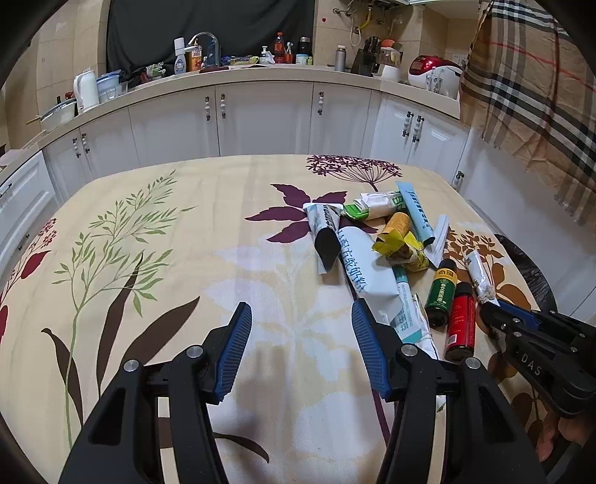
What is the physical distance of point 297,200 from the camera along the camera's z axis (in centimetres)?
26.7

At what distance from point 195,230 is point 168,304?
90mm

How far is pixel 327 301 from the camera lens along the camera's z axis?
170 mm

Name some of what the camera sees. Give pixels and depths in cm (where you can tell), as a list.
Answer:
- floral tablecloth [186,261]: 18.8 cm
- cluttered counter [260,71]: 72.6 cm
- plaid cloth [529,93]

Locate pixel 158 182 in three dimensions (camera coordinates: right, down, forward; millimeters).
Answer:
(-225, -106, 298)

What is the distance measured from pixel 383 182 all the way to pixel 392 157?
771 millimetres

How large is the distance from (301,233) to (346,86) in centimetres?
100.2

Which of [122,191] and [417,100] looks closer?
[122,191]

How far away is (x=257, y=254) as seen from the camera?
20.0 centimetres

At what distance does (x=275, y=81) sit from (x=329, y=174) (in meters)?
0.787

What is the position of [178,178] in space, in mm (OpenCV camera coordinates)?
(-190, -111, 306)

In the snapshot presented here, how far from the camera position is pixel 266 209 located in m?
0.249

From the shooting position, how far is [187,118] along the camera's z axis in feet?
2.641

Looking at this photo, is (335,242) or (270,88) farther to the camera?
(270,88)

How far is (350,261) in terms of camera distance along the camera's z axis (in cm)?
17.7

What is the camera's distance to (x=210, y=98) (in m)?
0.773

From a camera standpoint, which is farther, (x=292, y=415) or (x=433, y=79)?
(x=433, y=79)

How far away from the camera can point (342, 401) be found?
4.57 inches
